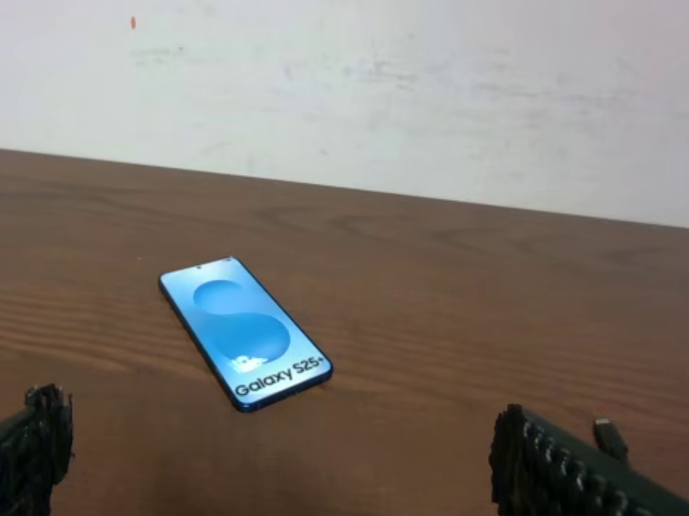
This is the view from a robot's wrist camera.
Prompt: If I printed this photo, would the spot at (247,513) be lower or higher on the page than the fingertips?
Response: lower

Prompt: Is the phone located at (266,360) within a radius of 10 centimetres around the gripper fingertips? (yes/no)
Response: no

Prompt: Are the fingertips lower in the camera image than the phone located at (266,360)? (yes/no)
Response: yes

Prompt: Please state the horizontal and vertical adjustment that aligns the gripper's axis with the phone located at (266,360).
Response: left: 1.0 centimetres; down: 13.2 centimetres

